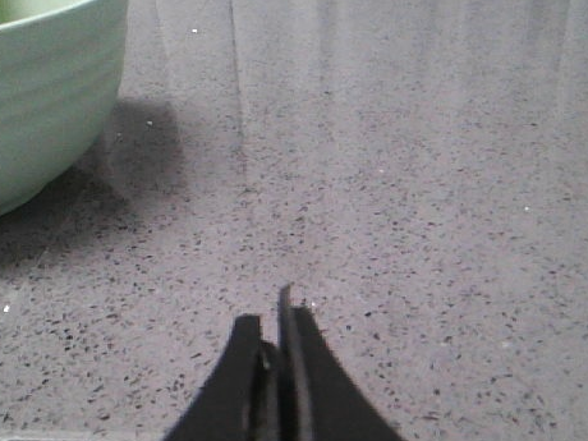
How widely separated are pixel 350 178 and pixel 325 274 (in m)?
0.078

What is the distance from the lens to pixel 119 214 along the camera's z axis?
0.291 metres

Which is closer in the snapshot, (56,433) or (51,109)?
(56,433)

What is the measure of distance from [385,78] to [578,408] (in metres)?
0.285

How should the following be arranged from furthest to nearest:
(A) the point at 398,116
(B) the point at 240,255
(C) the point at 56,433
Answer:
(A) the point at 398,116, (B) the point at 240,255, (C) the point at 56,433

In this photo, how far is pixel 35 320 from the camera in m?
0.230

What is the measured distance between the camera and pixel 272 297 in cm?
23.8

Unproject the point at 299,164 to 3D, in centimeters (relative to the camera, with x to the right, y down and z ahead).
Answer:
(0.3, -2.9, 32.8)

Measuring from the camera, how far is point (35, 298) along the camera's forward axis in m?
0.241

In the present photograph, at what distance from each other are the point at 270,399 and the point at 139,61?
434 millimetres

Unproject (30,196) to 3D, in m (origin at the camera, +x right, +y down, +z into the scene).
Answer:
(-0.123, -0.011, 0.289)

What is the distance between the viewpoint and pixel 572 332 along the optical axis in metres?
0.219

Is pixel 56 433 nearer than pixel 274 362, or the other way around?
pixel 274 362

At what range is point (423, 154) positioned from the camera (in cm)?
33.4

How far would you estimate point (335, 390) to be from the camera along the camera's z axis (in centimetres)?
8.6

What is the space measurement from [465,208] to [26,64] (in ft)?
0.630

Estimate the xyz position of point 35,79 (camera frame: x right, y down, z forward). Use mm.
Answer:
(-96, -52, 228)

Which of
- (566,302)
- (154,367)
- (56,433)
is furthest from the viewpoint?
(566,302)

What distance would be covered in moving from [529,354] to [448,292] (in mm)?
37

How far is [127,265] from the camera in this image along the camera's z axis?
0.257 m

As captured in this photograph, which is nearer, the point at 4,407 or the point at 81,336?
the point at 4,407

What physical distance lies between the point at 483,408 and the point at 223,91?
289 millimetres

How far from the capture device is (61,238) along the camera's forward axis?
27.4cm
